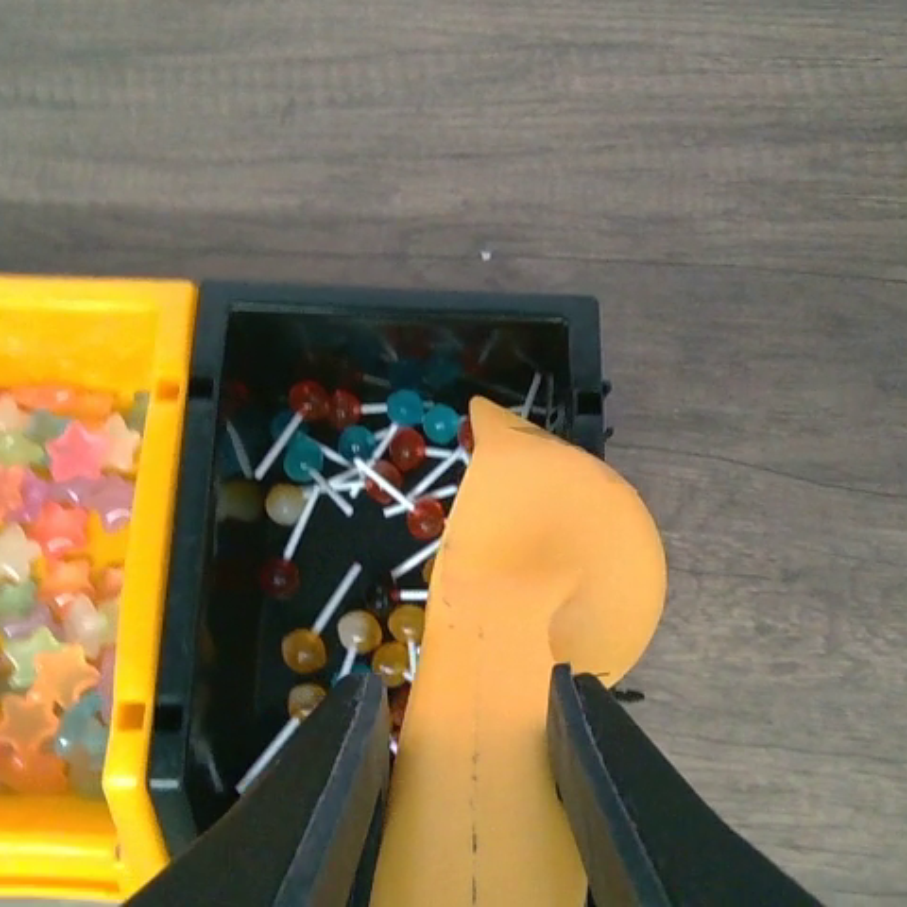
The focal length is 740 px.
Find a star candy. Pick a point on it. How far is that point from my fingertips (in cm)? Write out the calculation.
Where the fingertips would meet: at (465, 719), depth: about 9.5 cm
Star candy: at (10, 552), depth: about 25.0 cm
Forward = object depth - fingertip depth = 25.0 - 9.5 = 15.5 cm
Right of the fingertips: about -15.3 cm
Down from the fingertips: about -0.1 cm
Distance = sqrt(forward^2 + right^2 + down^2) = sqrt(15.5^2 + (-15.3)^2 + (-0.1)^2) = 21.8 cm
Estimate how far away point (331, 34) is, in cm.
34.1
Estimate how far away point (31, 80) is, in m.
0.326
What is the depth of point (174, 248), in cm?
30.8
